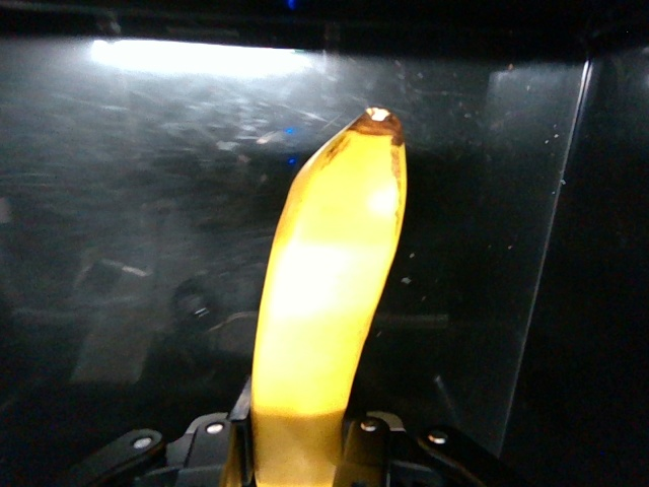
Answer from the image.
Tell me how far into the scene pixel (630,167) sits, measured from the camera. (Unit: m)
The camera is 0.134 meters from pixel (630,167).
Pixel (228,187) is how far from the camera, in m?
Somewhere near 0.152 meters.
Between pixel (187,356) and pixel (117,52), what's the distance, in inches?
Straight line: 4.9 inches.
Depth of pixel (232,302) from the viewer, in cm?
It's 16.8 centimeters away.
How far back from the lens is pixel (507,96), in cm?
Maybe 14.8 centimeters.
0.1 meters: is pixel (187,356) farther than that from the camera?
yes
